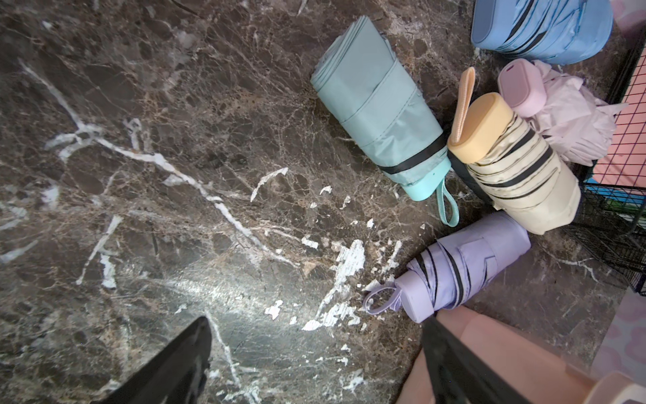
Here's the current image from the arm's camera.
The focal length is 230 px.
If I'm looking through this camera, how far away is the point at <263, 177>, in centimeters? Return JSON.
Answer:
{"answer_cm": 19.8}
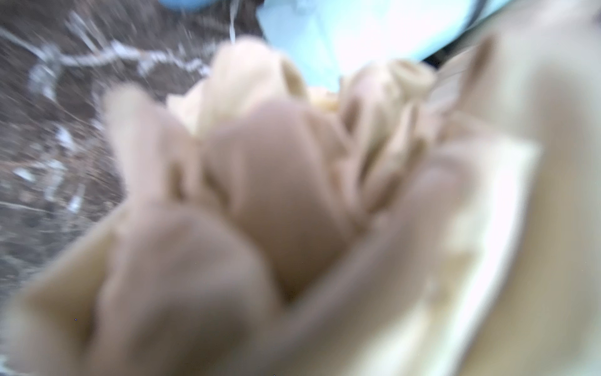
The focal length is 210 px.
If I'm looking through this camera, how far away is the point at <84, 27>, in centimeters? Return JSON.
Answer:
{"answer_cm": 13.5}
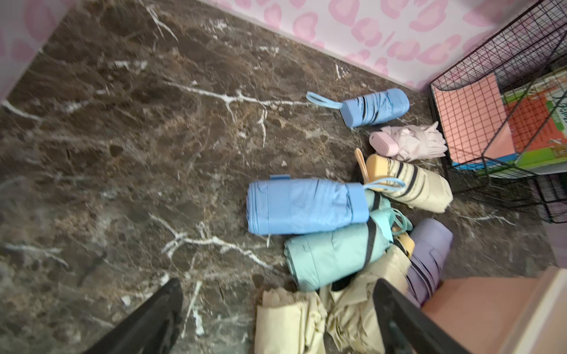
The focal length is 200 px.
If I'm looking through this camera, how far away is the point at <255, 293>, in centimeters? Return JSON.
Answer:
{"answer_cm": 26.2}
